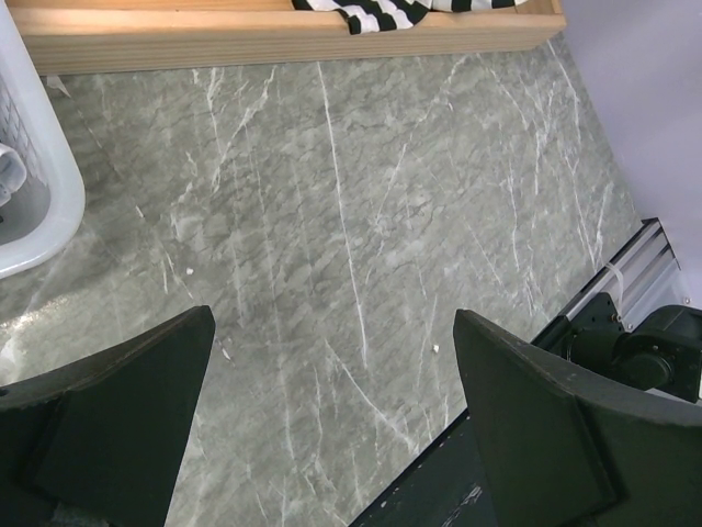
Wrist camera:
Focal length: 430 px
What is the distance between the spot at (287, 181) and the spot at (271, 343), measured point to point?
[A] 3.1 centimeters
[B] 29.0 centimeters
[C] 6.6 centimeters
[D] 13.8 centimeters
D
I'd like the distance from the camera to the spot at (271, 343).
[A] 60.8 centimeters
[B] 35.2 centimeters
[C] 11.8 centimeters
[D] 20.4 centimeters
B
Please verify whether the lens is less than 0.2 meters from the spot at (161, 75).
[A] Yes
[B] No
B
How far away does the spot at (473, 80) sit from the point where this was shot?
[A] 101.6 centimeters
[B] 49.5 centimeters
B
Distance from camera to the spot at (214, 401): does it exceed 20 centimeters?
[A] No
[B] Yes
B
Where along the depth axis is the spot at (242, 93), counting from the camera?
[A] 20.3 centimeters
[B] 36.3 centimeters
B
